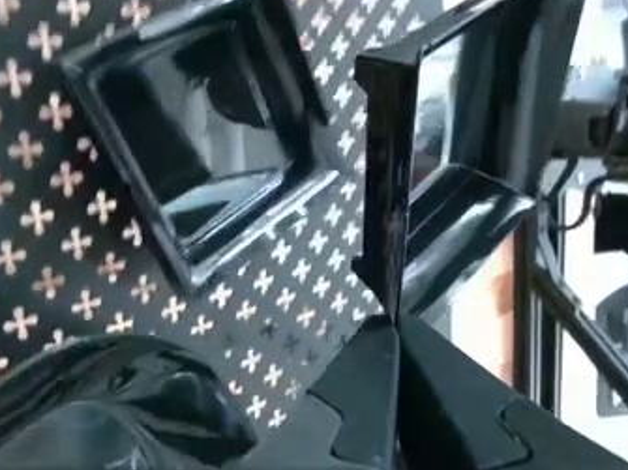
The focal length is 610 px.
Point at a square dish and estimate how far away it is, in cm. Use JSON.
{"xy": [201, 115], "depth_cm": 16.1}
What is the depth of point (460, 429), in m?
0.067
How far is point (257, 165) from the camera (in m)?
0.175
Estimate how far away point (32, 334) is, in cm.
14.5
